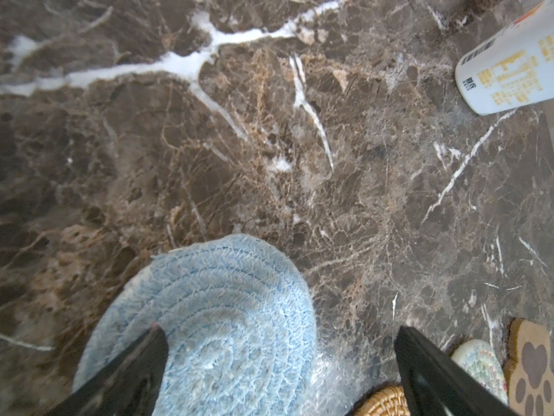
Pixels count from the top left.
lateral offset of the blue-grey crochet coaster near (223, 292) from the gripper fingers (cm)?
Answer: Best guess: 2.7 cm left.
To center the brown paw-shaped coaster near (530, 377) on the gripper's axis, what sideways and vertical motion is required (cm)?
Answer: It's 26.8 cm right and 17.7 cm down.
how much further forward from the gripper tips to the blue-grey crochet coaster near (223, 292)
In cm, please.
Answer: The blue-grey crochet coaster near (223, 292): 1.9 cm.
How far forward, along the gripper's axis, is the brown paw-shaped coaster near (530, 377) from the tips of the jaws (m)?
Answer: Approx. 0.083 m.
